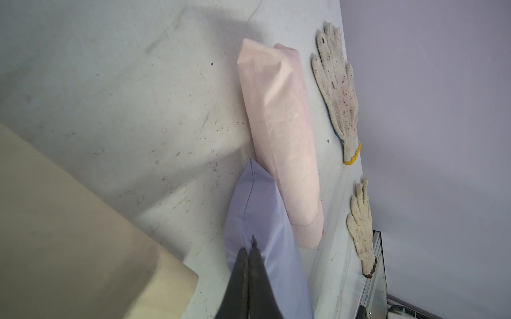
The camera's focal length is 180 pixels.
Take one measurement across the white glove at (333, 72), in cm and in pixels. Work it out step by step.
Real size ~ 22.4 cm
Edge pixels: (319, 31), (360, 149)
Size in pixels = sqrt((360 - 319)**2 + (149 - 31)**2) = 125 px
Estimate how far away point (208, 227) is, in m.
0.137
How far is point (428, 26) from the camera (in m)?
0.314
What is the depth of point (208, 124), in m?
0.137
